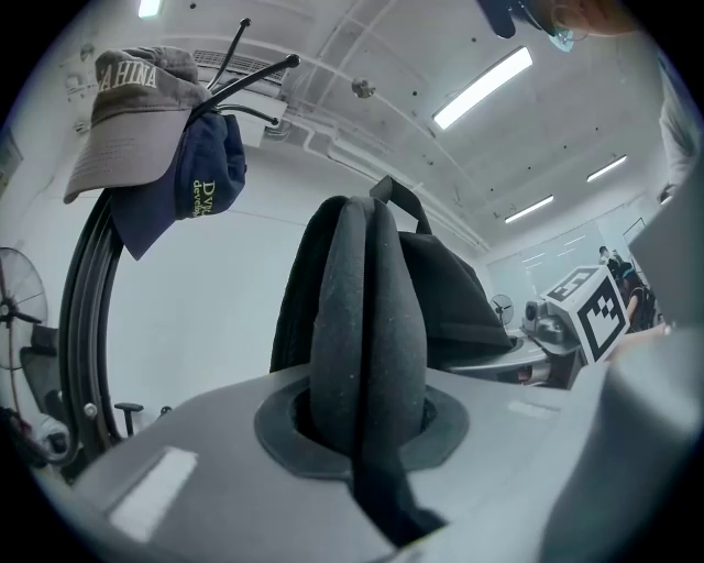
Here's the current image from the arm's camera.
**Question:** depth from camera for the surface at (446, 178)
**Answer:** 264.8 cm

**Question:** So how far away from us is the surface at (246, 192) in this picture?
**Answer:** 119.4 cm

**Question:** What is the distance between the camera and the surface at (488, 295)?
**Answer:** 341.5 cm

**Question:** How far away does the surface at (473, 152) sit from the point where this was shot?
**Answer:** 200.3 cm

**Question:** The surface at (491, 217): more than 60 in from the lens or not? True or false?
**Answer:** True

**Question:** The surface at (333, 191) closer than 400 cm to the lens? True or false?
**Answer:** True

